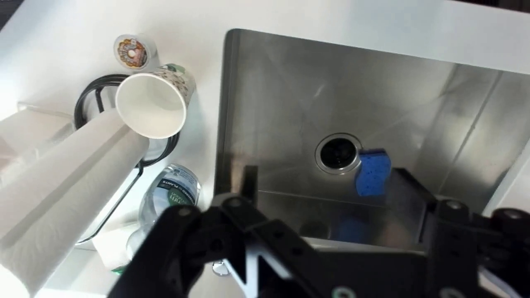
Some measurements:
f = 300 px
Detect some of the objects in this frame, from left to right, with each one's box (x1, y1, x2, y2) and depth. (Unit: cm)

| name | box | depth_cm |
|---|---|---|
| paper towel roll | [0, 110, 149, 296] | 27.6 |
| black wire towel holder | [74, 74, 180, 245] | 47.2 |
| white paper cup | [116, 64, 195, 139] | 46.8 |
| clear plastic bottle | [139, 164, 201, 226] | 52.1 |
| stainless steel sink | [215, 29, 530, 248] | 73.1 |
| blue sponge | [356, 149, 391, 196] | 77.7 |

